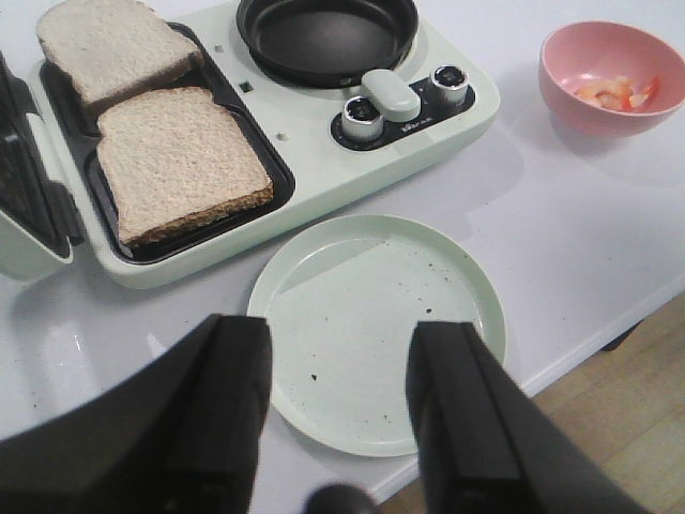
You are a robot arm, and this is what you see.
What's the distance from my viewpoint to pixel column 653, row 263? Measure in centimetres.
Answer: ~43.0 centimetres.
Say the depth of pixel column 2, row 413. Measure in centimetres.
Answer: ~35.5 centimetres.
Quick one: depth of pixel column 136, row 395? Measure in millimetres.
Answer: ~80 millimetres.
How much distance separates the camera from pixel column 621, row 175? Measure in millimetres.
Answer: ~486 millimetres.
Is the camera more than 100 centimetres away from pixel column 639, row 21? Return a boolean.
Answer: False
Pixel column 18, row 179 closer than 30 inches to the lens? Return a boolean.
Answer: True
